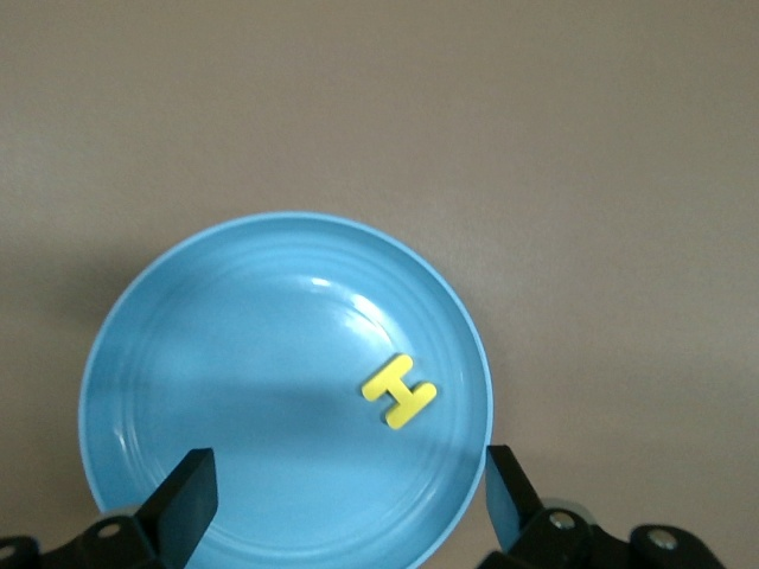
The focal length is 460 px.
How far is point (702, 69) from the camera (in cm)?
27.8
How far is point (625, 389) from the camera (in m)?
0.268
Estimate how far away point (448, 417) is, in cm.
24.5
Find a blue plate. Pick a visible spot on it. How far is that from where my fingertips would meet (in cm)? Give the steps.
Where the fingertips would meet: pixel (351, 453), depth ≈ 16.4 cm
Blue plate: pixel (241, 349), depth ≈ 23.5 cm
Ahead = object depth - fingertip depth = 23.5 - 16.4 = 7.1 cm
Right of the fingertips ≈ -6.1 cm
Down from the fingertips ≈ -2.7 cm
Distance = sqrt(ahead^2 + right^2 + down^2) = sqrt(7.1^2 + (-6.1)^2 + (-2.7)^2) = 9.7 cm
